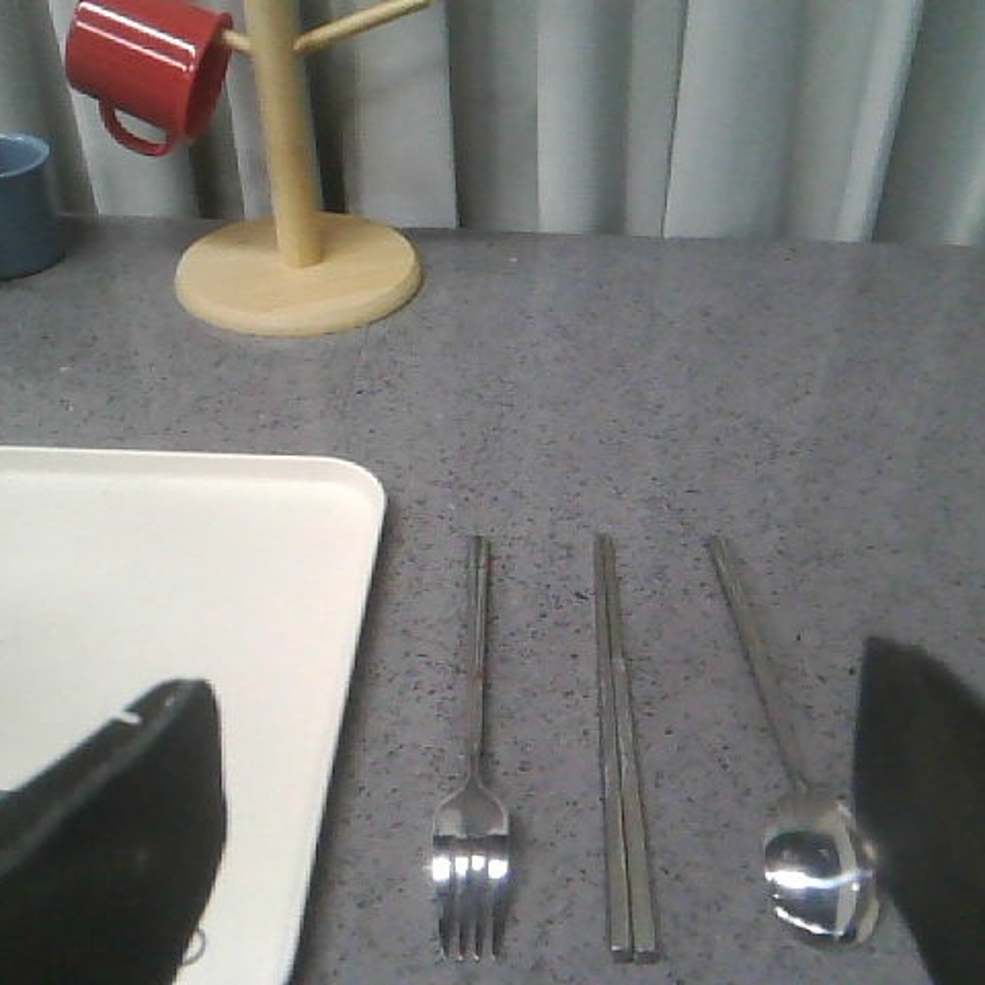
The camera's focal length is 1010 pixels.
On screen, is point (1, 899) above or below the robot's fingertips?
below
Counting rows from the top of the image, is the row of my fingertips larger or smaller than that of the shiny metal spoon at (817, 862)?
smaller
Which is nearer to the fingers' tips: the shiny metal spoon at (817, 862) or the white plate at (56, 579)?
shiny metal spoon
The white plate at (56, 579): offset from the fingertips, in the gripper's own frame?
7.8 inches to the left / 4.6 inches down / 10.8 inches forward
